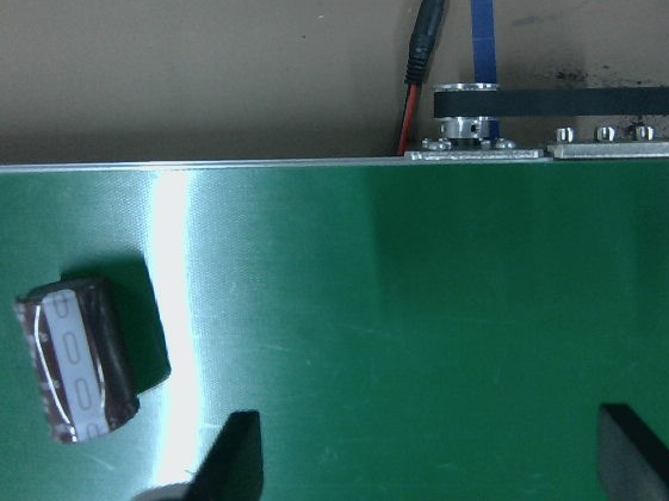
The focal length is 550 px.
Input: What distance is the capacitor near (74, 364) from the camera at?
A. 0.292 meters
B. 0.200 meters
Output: B
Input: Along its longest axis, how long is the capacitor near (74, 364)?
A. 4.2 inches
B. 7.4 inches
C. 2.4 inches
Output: C
